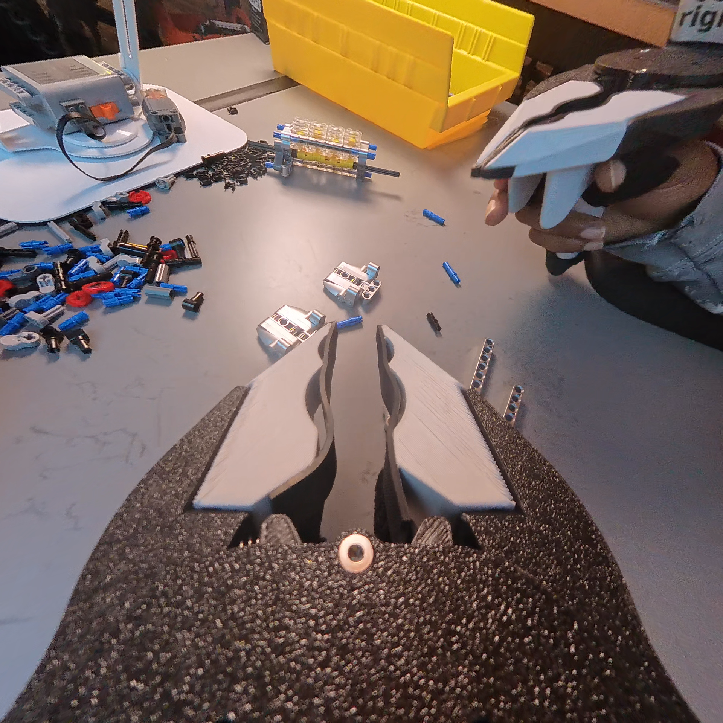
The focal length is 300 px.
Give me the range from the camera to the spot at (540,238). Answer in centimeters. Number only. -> 23.5
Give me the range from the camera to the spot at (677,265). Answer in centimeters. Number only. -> 25.0
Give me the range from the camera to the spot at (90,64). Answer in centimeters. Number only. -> 26.7
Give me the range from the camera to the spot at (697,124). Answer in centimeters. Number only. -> 14.5
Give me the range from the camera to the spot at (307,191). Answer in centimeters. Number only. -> 29.8
